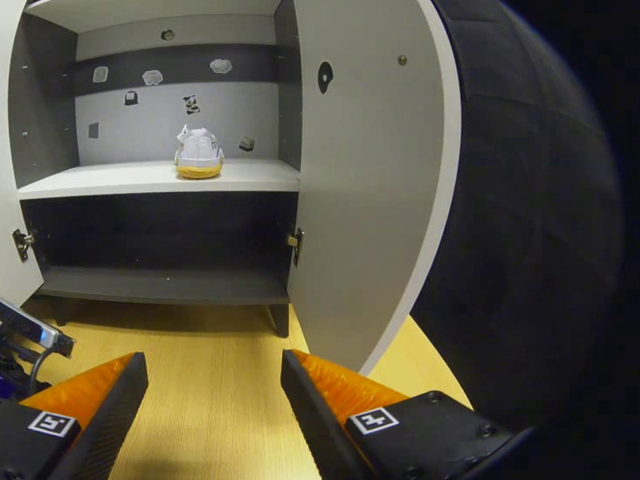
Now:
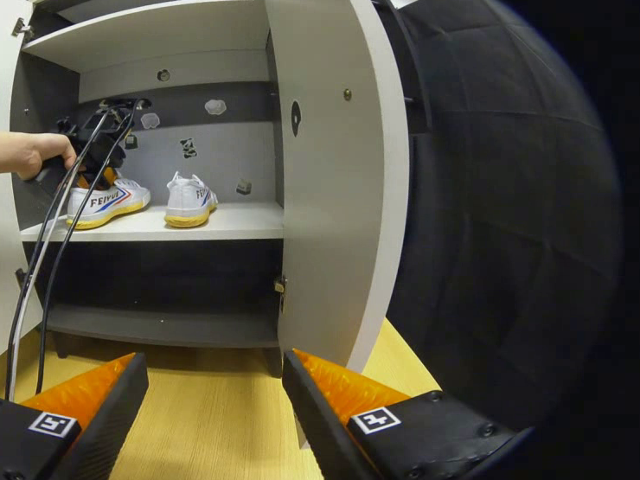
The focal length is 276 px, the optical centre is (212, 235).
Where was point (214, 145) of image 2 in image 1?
[218, 102]
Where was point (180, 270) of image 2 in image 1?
[180, 229]
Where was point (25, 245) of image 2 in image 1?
[23, 203]
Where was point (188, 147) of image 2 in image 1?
[192, 103]
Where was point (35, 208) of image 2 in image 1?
[32, 165]
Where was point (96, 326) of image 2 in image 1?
[99, 287]
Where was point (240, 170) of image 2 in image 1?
[244, 128]
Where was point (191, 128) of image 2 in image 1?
[195, 85]
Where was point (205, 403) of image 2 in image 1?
[214, 364]
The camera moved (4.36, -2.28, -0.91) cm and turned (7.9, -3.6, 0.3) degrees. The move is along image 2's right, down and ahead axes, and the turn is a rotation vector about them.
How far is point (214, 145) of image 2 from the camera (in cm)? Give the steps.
Match in image 1: (218, 102)
Lens distortion: too large to triangulate
Depth by eye: about 60.2 cm
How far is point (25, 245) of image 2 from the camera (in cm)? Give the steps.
Match in image 1: (23, 203)
Lens distortion: too large to triangulate
Depth by eye: about 42.9 cm
